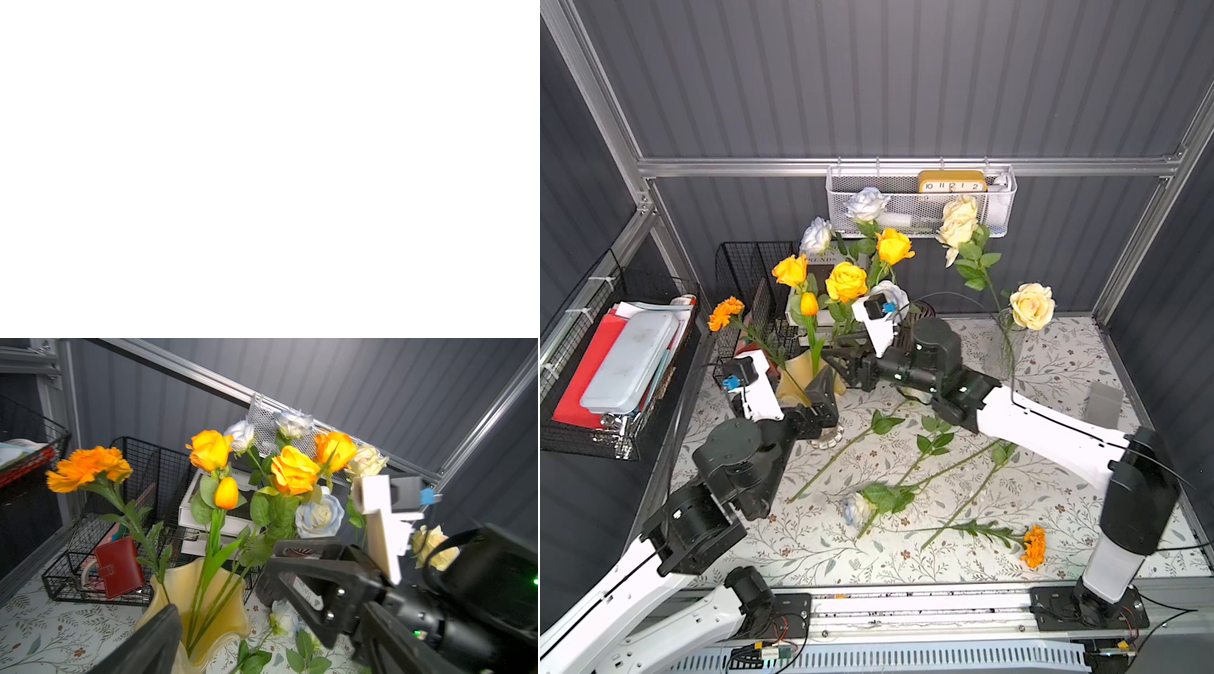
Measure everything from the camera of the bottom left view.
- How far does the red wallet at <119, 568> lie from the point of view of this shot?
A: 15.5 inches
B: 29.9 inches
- A
